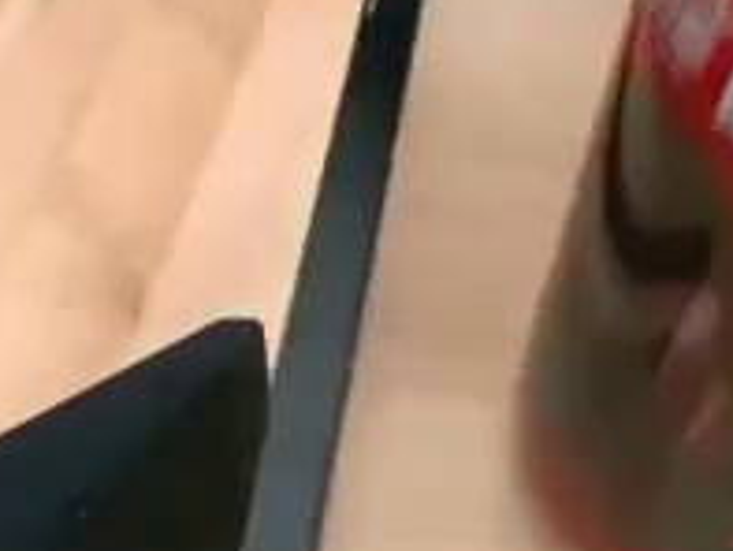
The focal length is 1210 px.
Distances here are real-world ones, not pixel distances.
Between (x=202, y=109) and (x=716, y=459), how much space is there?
30.3 centimetres

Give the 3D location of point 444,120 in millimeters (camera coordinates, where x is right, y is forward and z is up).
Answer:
(16, 243, 32)

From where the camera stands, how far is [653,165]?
0.134 m

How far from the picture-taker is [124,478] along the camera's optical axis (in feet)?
0.271

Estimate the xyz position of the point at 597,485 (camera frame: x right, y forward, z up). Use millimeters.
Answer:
(36, 183, -32)

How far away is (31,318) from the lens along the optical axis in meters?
0.381

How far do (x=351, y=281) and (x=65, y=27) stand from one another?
0.296m

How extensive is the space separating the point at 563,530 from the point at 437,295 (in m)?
0.048

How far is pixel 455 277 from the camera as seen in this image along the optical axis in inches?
8.76

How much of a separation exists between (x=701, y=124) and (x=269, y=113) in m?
0.318

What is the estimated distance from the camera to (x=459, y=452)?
203mm

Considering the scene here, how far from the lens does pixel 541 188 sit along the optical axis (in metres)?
0.236

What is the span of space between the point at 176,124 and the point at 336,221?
247mm

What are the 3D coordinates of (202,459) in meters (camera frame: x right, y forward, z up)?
(-0.012, 0.095, -0.014)

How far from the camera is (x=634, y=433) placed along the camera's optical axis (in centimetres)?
16.6

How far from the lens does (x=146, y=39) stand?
1.467 feet

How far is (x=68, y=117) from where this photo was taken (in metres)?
0.424

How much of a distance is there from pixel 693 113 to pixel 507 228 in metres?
0.106
